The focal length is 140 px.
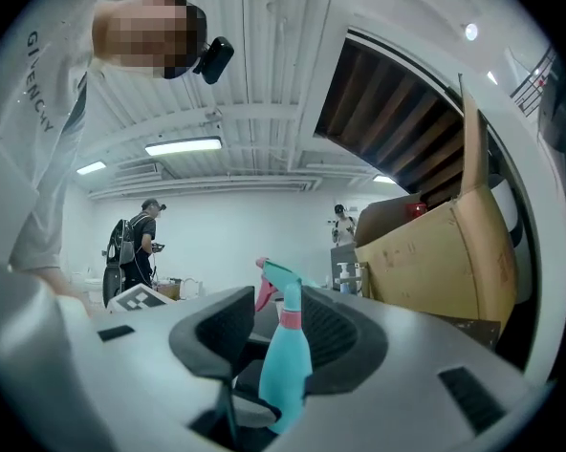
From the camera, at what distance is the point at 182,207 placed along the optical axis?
2.708m

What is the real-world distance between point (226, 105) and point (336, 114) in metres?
1.379

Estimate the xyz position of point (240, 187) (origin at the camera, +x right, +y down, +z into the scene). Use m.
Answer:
(-0.871, -0.784, 2.822)

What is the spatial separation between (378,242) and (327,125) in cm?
190.8

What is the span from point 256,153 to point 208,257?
214.7 cm

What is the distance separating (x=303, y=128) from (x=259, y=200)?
1.657 meters

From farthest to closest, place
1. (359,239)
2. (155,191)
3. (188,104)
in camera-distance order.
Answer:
(155,191) → (188,104) → (359,239)

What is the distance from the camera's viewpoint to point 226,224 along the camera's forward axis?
273.8 cm

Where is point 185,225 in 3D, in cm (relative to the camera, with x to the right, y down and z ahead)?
(-200.7, -0.3, 263.9)

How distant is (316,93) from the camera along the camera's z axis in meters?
1.165

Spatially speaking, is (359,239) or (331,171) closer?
(359,239)

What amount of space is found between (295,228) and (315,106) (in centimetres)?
207.4

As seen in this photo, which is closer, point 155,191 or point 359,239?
point 359,239

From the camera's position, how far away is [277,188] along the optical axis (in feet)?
9.523

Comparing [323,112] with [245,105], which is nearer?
[245,105]

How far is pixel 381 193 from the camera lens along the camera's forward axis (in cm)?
327.2

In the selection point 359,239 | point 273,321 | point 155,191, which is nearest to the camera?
point 273,321

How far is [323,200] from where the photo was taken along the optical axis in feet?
10.038

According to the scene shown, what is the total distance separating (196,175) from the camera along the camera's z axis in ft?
9.031

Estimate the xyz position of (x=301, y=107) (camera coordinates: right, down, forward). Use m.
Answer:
(0.227, -1.334, 1.341)

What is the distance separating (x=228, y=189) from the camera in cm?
282.5

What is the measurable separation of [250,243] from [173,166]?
223.7cm

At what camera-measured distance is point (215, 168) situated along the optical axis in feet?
8.659
